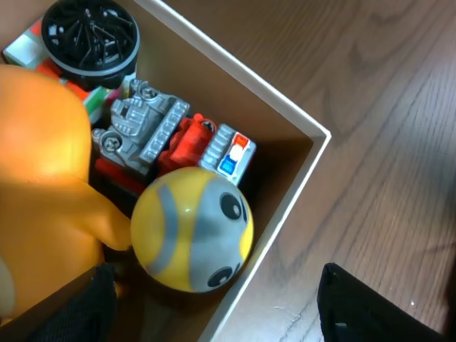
Which way would a fan aimed from the orange dinosaur toy at column 10, row 123 at the yellow ball at column 192, row 217 push the air, left or right as seen by the camera? Right.
To narrow the gap between the yellow ball at column 192, row 217 and the orange dinosaur toy at column 10, row 123 by nudging only the orange dinosaur toy at column 10, row 123, which side of the orange dinosaur toy at column 10, row 123 do you touch, right or left, in the camera's view? Left.
